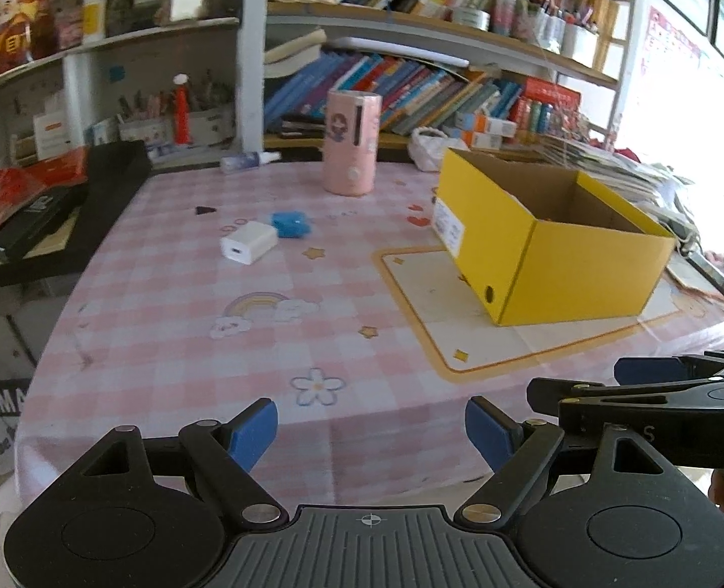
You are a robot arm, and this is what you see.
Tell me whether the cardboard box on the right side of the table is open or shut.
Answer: The cardboard box is open at the top.
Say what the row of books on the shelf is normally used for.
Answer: Books are normally used for reading and studying.
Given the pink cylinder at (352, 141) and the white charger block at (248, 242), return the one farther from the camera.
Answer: Farther: the pink cylinder
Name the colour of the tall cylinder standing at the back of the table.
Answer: Pink
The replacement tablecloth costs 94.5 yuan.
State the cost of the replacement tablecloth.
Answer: 94.5 yuan
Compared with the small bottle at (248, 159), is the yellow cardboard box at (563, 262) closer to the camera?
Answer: yes
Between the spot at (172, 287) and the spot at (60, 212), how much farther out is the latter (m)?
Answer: Depth difference is 0.065 m.
